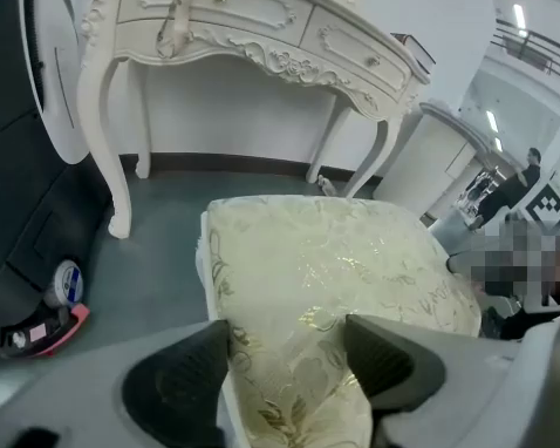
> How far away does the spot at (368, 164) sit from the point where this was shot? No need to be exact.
It's roughly 27 inches from the lens.
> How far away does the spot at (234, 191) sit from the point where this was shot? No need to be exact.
It's roughly 34 inches from the lens.
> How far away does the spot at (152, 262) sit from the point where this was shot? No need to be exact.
It's roughly 19 inches from the lens.
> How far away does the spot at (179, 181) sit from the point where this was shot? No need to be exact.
It's roughly 31 inches from the lens.
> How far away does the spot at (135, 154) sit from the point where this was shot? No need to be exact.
It's roughly 27 inches from the lens.
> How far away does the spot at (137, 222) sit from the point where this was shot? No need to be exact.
It's roughly 22 inches from the lens.
